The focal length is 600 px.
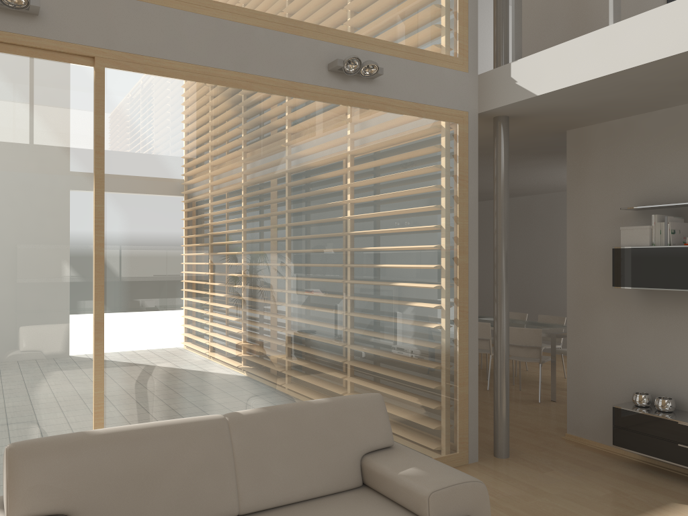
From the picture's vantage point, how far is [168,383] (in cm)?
339

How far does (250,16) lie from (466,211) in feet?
6.88

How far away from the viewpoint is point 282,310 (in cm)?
376

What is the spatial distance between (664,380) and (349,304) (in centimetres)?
249

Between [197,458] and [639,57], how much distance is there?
10.7 ft

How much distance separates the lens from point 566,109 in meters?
4.50

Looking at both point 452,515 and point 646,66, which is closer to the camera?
point 452,515

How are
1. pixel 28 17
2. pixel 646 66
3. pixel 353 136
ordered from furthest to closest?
1. pixel 353 136
2. pixel 646 66
3. pixel 28 17

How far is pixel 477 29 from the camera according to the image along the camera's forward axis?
4627 millimetres

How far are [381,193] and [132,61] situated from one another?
70.7 inches

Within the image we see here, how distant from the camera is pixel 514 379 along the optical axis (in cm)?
779

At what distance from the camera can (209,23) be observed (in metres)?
3.52

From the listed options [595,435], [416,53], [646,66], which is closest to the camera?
[646,66]

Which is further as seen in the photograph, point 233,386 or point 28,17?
point 233,386

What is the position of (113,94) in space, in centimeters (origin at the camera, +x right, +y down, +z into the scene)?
(-125, -89, 324)

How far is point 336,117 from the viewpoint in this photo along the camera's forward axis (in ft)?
13.0

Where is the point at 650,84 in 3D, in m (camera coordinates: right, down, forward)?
(2.00, -1.13, 3.88)

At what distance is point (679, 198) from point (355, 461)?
315 cm

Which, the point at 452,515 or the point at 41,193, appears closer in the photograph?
the point at 452,515

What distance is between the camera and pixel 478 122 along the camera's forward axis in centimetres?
493

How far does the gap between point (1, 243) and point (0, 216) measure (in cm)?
14

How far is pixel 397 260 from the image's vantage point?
423 centimetres

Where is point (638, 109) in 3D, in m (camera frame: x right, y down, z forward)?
(2.23, -1.12, 4.51)
